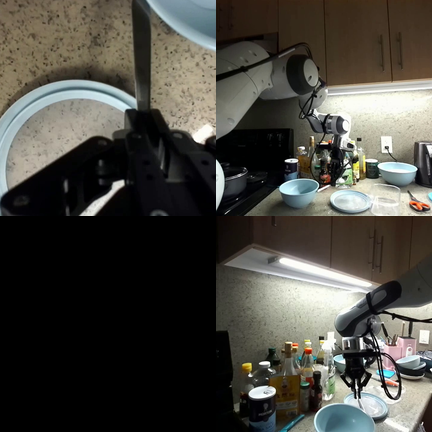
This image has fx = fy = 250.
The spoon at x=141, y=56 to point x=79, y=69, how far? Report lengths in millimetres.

About 94 millimetres

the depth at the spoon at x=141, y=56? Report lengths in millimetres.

About 167 millimetres

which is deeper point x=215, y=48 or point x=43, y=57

Point x=43, y=57

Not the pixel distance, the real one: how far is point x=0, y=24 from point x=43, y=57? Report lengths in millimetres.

About 54 millimetres

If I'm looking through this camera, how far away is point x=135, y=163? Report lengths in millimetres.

About 99 millimetres

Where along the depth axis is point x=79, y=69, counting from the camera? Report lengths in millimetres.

About 245 millimetres

